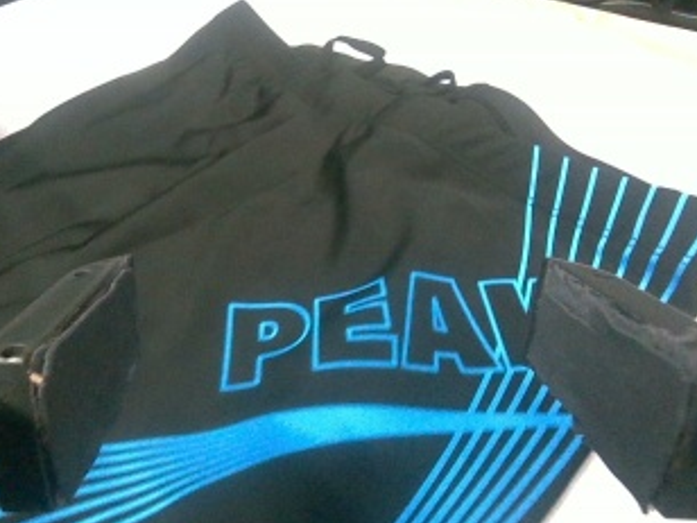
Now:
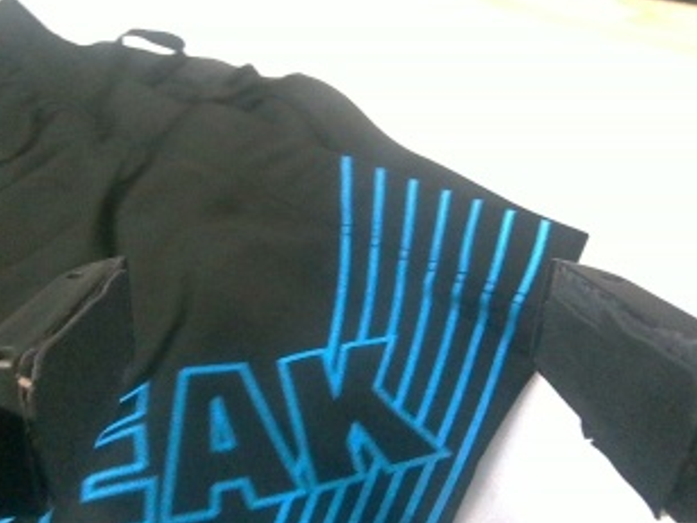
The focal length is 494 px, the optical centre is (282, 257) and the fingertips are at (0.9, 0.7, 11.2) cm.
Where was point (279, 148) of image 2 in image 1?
[473, 136]
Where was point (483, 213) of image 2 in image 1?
[658, 196]
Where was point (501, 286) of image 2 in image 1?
[670, 250]
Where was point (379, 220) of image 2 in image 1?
[561, 195]
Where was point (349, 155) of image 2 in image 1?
[538, 145]
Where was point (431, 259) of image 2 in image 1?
[605, 228]
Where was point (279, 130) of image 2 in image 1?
[477, 121]
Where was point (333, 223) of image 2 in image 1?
[521, 194]
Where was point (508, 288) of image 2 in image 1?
[676, 252]
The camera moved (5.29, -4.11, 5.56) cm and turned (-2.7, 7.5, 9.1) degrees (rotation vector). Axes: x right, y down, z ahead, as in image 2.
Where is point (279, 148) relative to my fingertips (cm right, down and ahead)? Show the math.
Match in image 1: (473, 136)
Lens distortion: small
With the camera's turn undone = (473, 136) rotated by (2.7, -7.5, -9.1) degrees = (382, 93)
Disparity in x = 382 - 279 = 103 px
Pixels from centre = 382 - 282 = 100 px
Depth = (focal length * move right - pixels from centre * move ahead) / disparity = (494 * 5.29 - 100 * 5.56) / 103 = (2613.26 - 556) / 103 = 2057.26 / 103 = 20.0 cm
Right of the camera = (x - centre x) * depth / focal length = (279 - 282) * 20.0 / 494 = -0.1 cm
Down from the camera = (y - centre y) * depth / focal length = (148 - 257) * 20.0 / 494 = -4.4 cm
From the fingertips = (right, down, depth) - fingertips = (-0.1, -4.4, 20.0) - (0.9, 0.7, 11.2) = (-1.0, -5.1, 8.8) cm
Between the fingers? no
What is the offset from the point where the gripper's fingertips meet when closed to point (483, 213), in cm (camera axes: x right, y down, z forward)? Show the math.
Match in image 1: (658, 196)
Lens distortion: small
With the camera's turn undone = (658, 196) rotated by (2.7, -7.5, -9.1) degrees = (553, 129)
Disparity in y = 129 - 213 = -84 px
Pixels from centre = 129 - 257 = -128 px
Depth = (focal length * move down - pixels from centre * move ahead) / disparity = (494 * (-4.11) - (-128) * 5.56) / (-84) = (-2030.34 - (-711.68)) / (-84) = -1318.66 / (-84) = 15.7 cm
Right of the camera = (x - centre x) * depth / focal length = (483 - 282) * 15.7 / 494 = 6.4 cm
Down from the camera = (y - centre y) * depth / focal length = (213 - 257) * 15.7 / 494 = -1.4 cm
From the fingertips = (right, down, depth) - fingertips = (6.4, -1.4, 15.7) - (0.9, 0.7, 11.2) = (5.5, -2.1, 4.5) cm
Between the fingers? no
